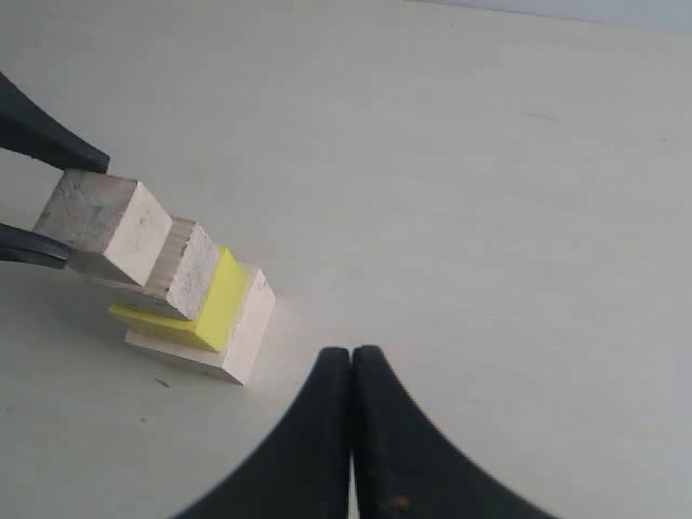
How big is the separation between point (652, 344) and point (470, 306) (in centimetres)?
15.0

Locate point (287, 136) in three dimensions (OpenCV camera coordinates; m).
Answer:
(-0.060, -0.107, 0.559)

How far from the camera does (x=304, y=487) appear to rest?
6.7cm

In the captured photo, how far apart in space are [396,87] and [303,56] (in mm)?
113

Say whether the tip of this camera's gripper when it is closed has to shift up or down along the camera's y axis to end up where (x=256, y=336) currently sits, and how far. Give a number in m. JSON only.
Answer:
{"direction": "down", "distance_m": 0.049}

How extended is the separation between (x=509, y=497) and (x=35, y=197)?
0.583 metres

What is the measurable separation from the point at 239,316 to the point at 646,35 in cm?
53.6

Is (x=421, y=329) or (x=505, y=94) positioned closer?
(x=421, y=329)

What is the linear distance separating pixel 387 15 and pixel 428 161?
0.671ft

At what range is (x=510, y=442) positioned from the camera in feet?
1.394

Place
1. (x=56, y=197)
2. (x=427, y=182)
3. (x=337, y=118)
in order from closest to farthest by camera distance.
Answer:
(x=56, y=197) < (x=427, y=182) < (x=337, y=118)

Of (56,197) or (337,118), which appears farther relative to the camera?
(337,118)

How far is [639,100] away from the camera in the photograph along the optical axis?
1.830 ft

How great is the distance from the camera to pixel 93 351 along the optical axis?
1.550 ft

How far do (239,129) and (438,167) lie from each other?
21.2 centimetres

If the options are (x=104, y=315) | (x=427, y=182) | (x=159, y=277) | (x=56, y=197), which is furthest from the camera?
(x=427, y=182)

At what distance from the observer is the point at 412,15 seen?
0.623 m

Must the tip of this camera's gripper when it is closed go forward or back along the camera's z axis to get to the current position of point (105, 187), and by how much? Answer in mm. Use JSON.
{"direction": "forward", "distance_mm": 156}

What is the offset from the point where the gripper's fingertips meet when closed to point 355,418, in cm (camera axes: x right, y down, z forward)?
(0.1, 0.0, -1.9)

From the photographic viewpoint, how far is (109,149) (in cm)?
56.1

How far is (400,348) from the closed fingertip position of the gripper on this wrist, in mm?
348

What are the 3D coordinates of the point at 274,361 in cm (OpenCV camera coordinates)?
(-6.0, 10.6, 46.1)

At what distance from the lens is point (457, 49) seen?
0.598 m

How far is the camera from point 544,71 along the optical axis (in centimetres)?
57.9

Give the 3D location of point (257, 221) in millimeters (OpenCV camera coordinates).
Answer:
(-84, -17, 518)

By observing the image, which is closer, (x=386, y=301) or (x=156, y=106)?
(x=386, y=301)

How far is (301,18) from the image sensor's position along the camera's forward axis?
0.629 meters
